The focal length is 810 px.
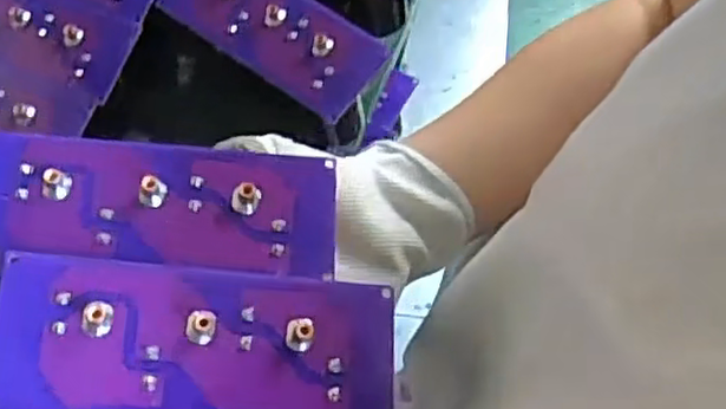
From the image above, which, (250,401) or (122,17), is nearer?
(250,401)

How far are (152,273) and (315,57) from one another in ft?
0.668

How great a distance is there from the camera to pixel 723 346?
0.700ft

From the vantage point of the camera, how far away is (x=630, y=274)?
9.36 inches

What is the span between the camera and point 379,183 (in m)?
0.380

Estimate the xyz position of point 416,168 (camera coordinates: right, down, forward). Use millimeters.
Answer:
(25, -17, 395)

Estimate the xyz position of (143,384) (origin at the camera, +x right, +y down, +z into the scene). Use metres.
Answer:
(-0.074, 0.060, 0.266)

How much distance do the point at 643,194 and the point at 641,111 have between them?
3.1 centimetres

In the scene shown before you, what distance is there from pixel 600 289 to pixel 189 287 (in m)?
0.136

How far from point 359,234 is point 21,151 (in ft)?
0.487

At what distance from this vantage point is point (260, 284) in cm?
29.0

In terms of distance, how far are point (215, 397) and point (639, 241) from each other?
143 mm

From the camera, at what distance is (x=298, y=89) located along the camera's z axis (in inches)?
17.51

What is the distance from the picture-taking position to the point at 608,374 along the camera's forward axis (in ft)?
0.772

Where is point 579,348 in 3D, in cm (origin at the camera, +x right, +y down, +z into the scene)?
(6.4, 4.3, 24.8)

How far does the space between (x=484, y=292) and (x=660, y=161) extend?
0.323 feet

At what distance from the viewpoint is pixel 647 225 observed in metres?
0.237

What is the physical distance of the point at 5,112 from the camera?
0.449m

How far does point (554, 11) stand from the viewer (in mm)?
1647
